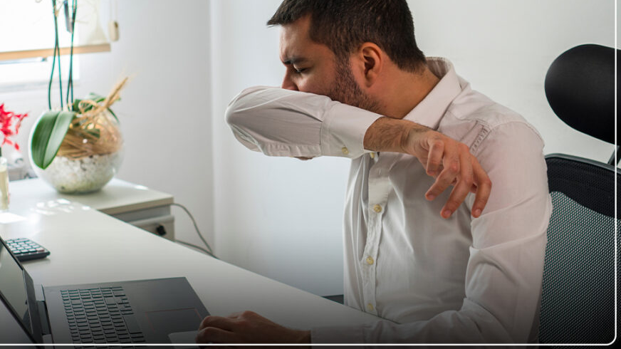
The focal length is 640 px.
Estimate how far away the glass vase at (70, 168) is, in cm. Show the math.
Opposite edges: (31, 166), (120, 157)
Real size ≈ 24.9 cm
Size in pixels = sqrt((120 - 31)^2 + (166 - 157)^2) = 89 px
Distance from the camera = focal length * real size / size in pixels = 640 * 24.9 / 89 = 179.1 cm
